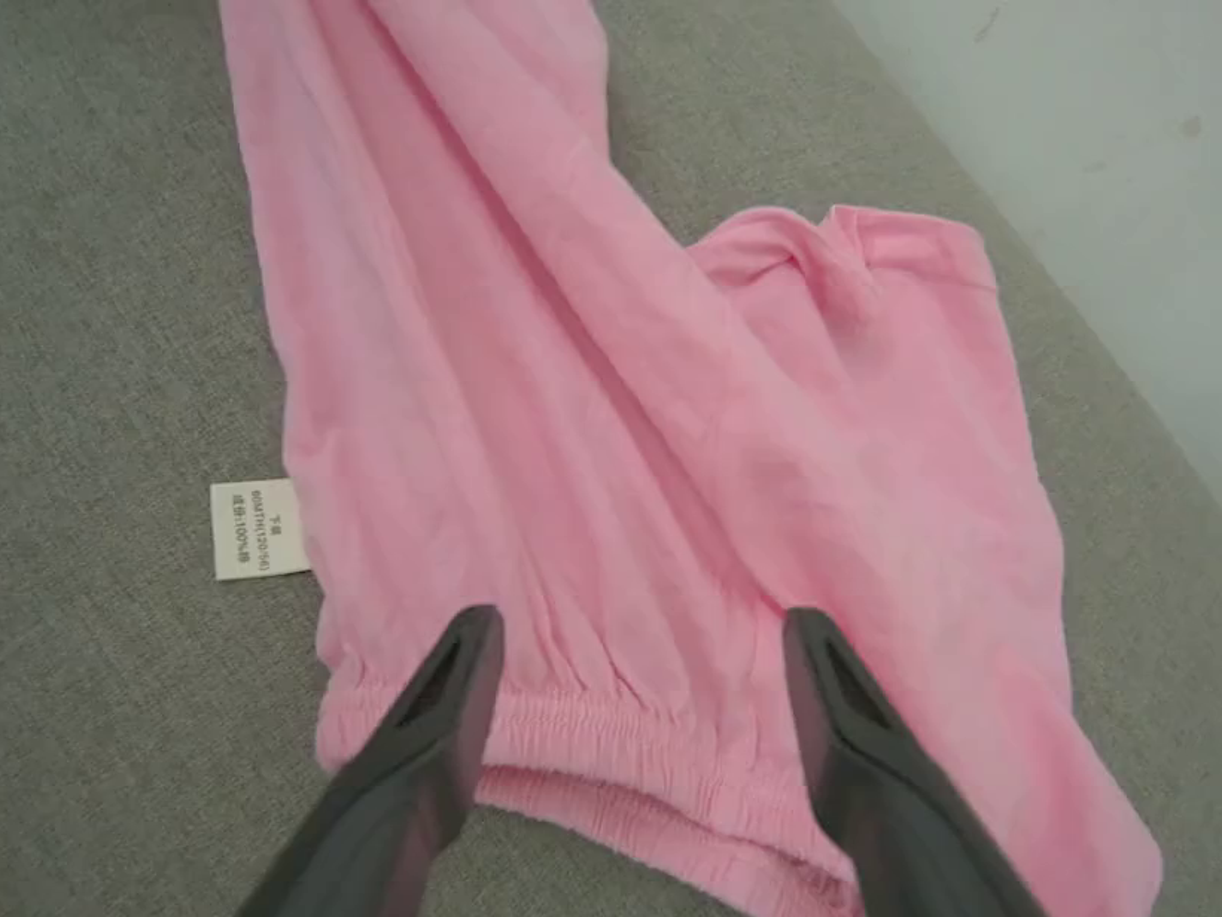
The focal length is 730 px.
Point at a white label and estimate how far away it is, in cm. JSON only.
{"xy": [256, 508], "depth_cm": 19.3}
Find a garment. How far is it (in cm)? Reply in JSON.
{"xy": [640, 436], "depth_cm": 22.0}
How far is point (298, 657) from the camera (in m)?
0.19
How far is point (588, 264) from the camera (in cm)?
21.4
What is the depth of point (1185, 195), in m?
0.38
